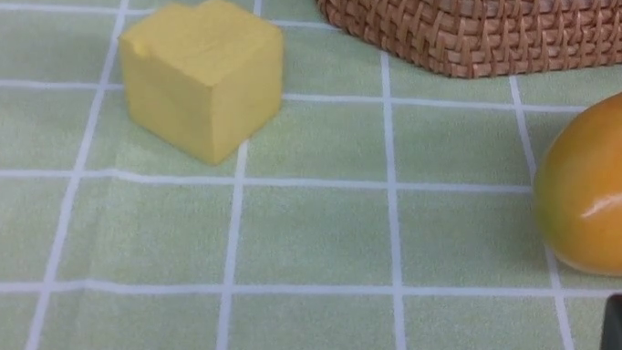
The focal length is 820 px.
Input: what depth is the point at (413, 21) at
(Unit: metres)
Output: Around 0.282 m.
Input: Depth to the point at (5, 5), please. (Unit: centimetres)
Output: Around 30.7 cm.
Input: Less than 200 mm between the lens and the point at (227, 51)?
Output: No.
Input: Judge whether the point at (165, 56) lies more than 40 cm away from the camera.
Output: No.
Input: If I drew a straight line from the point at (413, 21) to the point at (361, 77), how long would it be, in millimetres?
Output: Around 28 mm.
